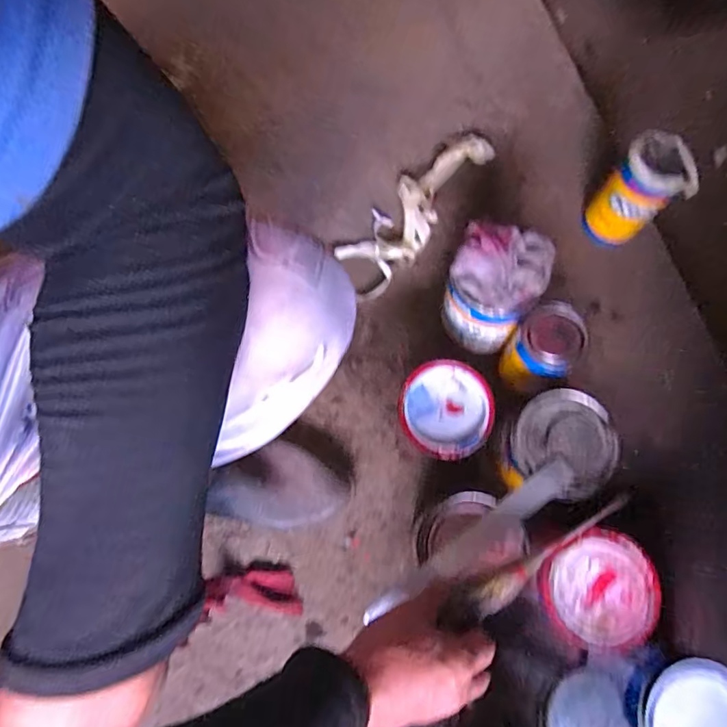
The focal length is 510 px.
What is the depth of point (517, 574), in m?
0.437
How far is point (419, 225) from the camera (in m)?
0.705
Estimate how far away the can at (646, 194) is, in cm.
65.2
